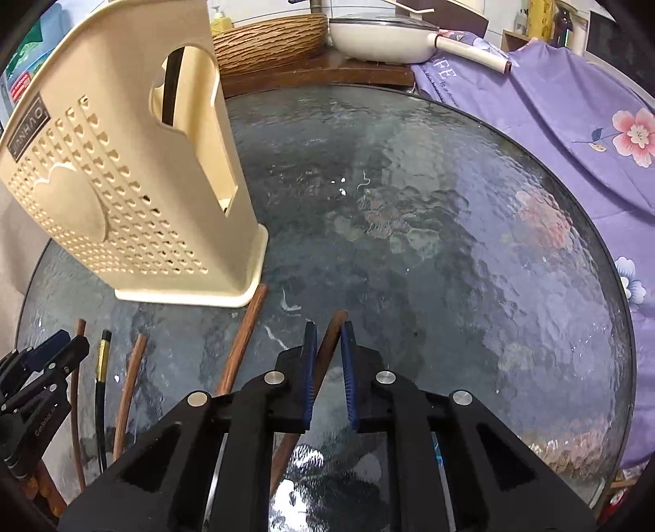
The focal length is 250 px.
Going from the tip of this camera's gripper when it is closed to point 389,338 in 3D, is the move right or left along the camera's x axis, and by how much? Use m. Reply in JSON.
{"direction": "right", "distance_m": 0.033}

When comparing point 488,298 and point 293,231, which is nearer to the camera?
point 488,298

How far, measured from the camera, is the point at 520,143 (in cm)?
36.3

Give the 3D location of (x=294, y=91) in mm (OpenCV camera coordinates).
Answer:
(-55, -292, 352)

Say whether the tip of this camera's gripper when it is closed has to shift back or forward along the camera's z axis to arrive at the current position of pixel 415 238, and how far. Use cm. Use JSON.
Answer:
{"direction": "forward", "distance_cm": 3.6}

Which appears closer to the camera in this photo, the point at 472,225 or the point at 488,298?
the point at 488,298

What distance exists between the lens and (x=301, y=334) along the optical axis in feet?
0.44

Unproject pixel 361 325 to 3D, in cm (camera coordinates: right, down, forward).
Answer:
(1.9, 3.4, 13.6)

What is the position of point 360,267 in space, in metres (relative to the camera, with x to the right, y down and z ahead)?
(0.020, 0.002, 0.156)

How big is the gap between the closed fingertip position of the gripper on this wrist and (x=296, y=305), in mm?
28

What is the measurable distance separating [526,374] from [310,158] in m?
0.25

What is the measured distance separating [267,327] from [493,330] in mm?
135

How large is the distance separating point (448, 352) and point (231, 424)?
0.12 meters

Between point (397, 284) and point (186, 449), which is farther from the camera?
point (397, 284)

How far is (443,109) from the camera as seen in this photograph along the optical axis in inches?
11.34

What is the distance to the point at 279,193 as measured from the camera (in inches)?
7.86

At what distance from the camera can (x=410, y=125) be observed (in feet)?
0.85

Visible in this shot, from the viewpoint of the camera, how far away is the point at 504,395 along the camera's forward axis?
10.3cm

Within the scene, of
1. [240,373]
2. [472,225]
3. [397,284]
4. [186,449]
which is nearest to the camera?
[186,449]

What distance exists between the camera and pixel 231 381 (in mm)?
119

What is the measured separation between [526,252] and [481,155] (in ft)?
0.43

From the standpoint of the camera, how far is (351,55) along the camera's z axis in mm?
460

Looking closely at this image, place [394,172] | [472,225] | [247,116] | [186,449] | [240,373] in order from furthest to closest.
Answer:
[247,116], [394,172], [472,225], [240,373], [186,449]

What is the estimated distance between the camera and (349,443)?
102mm

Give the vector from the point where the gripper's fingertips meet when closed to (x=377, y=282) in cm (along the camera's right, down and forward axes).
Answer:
(2.9, -2.6, 2.1)

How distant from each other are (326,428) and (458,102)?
2.014ft

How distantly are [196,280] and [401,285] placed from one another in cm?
11.9
